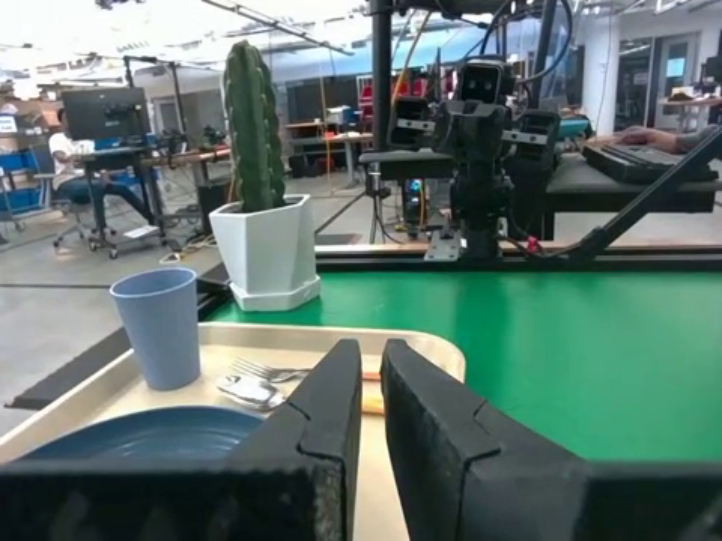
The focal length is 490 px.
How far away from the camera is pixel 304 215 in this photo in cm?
68.3

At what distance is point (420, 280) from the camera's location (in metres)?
0.79

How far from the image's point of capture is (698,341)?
0.54m

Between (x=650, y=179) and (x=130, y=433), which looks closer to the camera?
(x=130, y=433)

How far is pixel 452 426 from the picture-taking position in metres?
0.07

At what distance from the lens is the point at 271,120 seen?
655 millimetres

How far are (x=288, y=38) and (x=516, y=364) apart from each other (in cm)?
616.9

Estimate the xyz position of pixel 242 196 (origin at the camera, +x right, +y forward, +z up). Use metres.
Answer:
(-0.163, 0.659, 0.102)

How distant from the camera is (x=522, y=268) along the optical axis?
2.612 feet

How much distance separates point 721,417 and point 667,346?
0.13 m

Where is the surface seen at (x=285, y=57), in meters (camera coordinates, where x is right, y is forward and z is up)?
(-0.934, 5.891, 2.593)

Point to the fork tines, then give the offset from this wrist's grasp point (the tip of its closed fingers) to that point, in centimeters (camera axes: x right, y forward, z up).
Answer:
[263,370], offset (-9.8, 36.2, -7.8)

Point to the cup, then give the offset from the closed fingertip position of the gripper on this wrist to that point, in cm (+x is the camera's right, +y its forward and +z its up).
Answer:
(161, 326), offset (-19.5, 34.6, -3.4)

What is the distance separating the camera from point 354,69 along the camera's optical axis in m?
5.92

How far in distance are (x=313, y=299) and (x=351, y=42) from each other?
5.82 m

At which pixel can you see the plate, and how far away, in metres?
(166, 436), 0.374 metres

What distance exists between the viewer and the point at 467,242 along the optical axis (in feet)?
2.62

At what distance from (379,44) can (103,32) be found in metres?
5.67

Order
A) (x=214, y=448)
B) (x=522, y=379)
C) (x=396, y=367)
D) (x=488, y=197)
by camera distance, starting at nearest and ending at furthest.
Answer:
(x=396, y=367) < (x=214, y=448) < (x=522, y=379) < (x=488, y=197)

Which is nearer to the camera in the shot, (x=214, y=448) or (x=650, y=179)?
(x=214, y=448)
